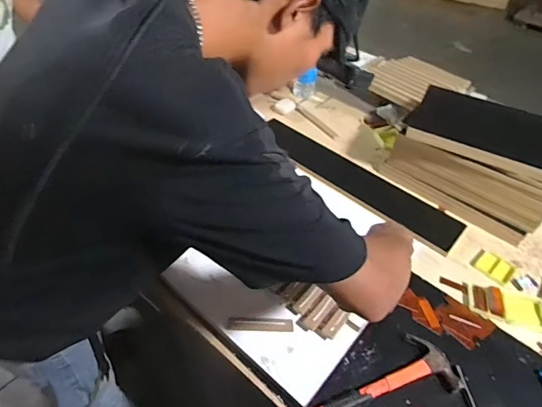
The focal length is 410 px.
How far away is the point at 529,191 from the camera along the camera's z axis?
0.893 m

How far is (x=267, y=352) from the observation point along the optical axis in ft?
2.327

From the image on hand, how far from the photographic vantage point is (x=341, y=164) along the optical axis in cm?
111.9

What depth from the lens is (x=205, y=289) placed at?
761mm

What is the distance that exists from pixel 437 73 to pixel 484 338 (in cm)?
90.1

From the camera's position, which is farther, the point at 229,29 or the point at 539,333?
the point at 539,333

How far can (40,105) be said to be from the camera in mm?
406

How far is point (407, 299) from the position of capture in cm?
83.1

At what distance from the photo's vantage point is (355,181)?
1.098 metres

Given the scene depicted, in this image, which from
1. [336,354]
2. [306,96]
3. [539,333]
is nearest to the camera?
[336,354]

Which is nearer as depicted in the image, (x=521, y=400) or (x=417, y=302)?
(x=521, y=400)

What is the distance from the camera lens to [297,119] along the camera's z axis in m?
1.214

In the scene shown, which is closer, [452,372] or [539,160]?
[452,372]

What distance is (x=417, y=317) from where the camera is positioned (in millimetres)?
803

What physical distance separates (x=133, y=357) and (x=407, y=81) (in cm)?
125.0

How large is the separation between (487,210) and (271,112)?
2.005 ft

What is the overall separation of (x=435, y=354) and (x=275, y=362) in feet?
0.885

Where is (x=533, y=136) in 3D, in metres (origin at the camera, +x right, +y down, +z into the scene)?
(0.638, -0.168, 1.053)

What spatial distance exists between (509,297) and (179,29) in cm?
80.3

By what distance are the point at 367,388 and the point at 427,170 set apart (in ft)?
1.761

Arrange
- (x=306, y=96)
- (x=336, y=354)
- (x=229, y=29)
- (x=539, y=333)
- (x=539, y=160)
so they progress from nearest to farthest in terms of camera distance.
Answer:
(x=229, y=29)
(x=336, y=354)
(x=539, y=333)
(x=539, y=160)
(x=306, y=96)

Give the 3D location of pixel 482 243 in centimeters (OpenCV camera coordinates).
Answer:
(46.3, 8.3, 96.8)

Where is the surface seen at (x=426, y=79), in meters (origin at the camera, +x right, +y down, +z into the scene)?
(0.494, -0.403, 1.337)
